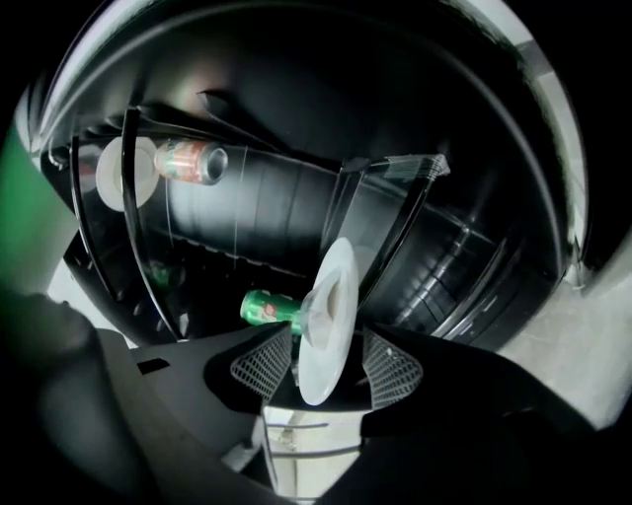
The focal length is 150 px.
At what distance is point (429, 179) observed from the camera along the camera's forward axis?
0.064m

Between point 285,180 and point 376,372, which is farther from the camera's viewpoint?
point 285,180

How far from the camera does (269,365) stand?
2.71 inches

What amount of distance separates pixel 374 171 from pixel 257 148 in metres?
0.255

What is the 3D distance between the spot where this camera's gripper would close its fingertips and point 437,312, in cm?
21.9

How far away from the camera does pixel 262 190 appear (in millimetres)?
293

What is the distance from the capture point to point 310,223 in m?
0.329

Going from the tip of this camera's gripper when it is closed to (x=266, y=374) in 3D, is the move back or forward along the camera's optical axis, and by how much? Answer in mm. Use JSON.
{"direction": "back", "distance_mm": 41}

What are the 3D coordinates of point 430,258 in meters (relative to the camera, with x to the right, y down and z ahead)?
(0.172, 0.013, 0.212)

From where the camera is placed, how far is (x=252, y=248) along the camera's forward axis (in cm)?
34.8

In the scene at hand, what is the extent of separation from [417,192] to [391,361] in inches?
3.75

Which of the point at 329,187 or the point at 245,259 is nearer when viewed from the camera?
the point at 329,187

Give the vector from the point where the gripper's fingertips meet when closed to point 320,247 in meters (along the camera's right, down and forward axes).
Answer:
(0.000, -0.061, 0.245)

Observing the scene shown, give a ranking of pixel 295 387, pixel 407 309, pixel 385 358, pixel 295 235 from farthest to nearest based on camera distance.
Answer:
pixel 295 235 → pixel 407 309 → pixel 295 387 → pixel 385 358

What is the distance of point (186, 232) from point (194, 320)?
0.846ft

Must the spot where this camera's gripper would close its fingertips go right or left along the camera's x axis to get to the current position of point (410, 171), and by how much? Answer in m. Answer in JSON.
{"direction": "right", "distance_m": 0.060}

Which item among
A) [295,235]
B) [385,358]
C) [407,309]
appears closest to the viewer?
[385,358]

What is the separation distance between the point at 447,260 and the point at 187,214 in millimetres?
564

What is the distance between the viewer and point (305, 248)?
35.3cm

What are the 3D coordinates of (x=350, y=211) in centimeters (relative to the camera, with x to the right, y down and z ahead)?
(3.4, -5.0, 18.7)

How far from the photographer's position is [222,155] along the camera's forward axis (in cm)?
16.3

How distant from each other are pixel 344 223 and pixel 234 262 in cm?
29.3

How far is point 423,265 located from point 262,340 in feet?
0.824

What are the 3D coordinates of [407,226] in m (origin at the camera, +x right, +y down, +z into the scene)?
(0.047, -0.014, 0.077)

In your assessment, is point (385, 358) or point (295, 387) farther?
point (295, 387)

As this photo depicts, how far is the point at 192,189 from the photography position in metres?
0.274

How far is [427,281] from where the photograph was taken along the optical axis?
0.223 meters
